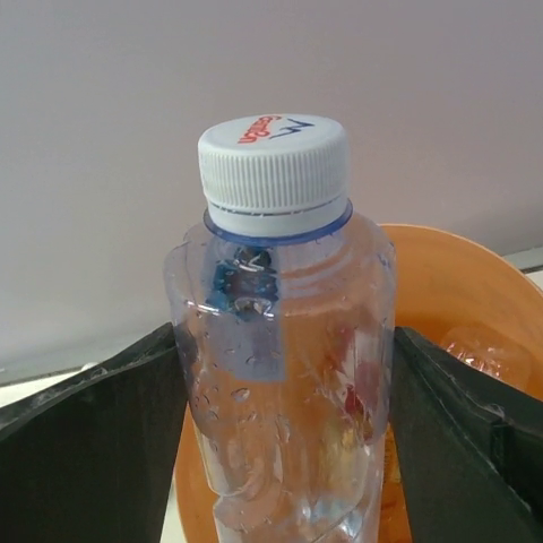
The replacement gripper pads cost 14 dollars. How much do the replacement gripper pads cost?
14 dollars

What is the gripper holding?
It is holding a clear plastic bottle with a white cap.

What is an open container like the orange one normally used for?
It is normally used for holding things.

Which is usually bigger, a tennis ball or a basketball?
A basketball is bigger than a tennis ball.

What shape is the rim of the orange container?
Round

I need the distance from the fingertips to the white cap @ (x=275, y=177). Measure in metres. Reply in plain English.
Distance from the fingertips to the white cap @ (x=275, y=177): 0.066 m.

